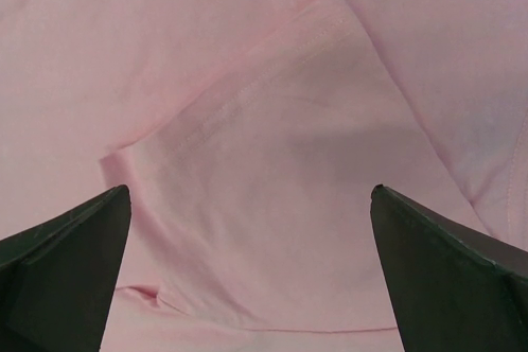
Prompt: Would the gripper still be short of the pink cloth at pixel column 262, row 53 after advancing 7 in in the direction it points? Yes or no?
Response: No.

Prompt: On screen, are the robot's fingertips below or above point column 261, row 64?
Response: Below.

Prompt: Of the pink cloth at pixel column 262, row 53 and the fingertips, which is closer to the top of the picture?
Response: The pink cloth at pixel column 262, row 53.

